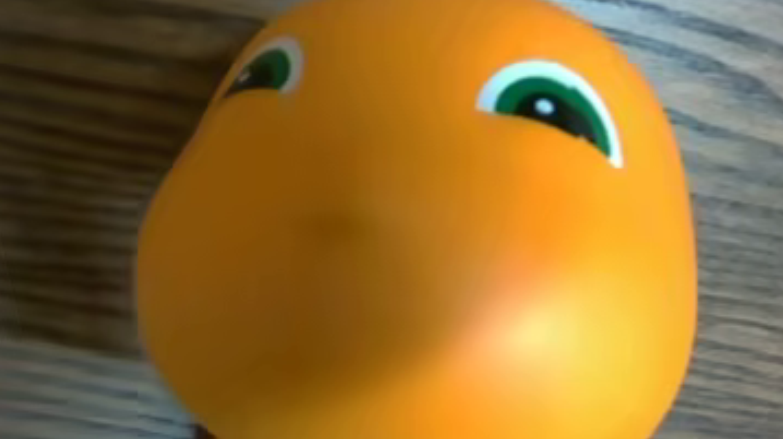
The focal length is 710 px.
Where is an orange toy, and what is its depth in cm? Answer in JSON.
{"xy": [414, 269], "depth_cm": 5.8}
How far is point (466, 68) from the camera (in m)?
0.063
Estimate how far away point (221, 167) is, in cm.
6.5
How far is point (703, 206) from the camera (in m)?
0.127
